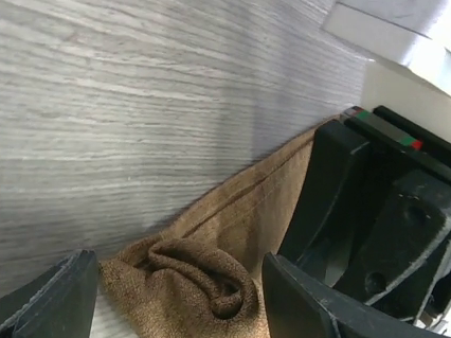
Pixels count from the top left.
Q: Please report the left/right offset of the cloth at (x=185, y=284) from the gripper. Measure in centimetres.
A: Right: 0.2 cm.
